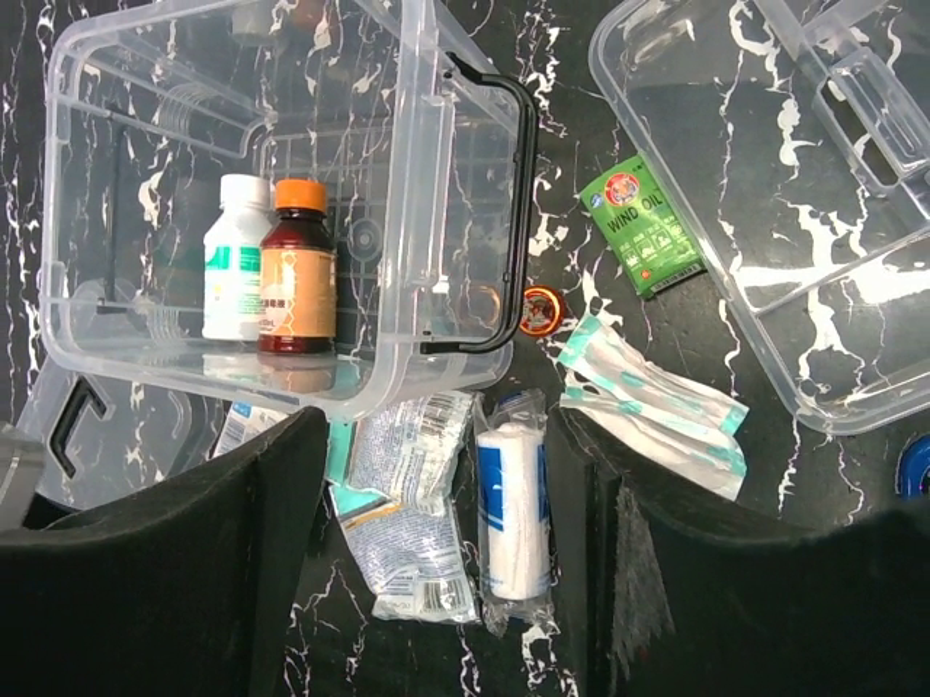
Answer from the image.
which of the small orange tin and the white bottle at <236, 260> does the camera see from farther away
A: the small orange tin B: the white bottle
=> B
which of the brown bottle at <298, 267> and the green sachet does the camera see from farther away
A: the brown bottle B: the green sachet
=> A
From this photo, how wide is the brown bottle at <298, 267>?
A: 79 millimetres B: 22 millimetres C: 151 millimetres D: 42 millimetres
=> D
How do the brown bottle at <298, 267> and the green sachet compare in size? Which is bigger?
A: the brown bottle B: the green sachet
=> A
Is the green sachet's width under 70 millimetres?
A: No B: Yes
=> B
Camera-to-bandage roll range?
A: 132 millimetres B: 64 millimetres C: 557 millimetres D: 271 millimetres
=> D
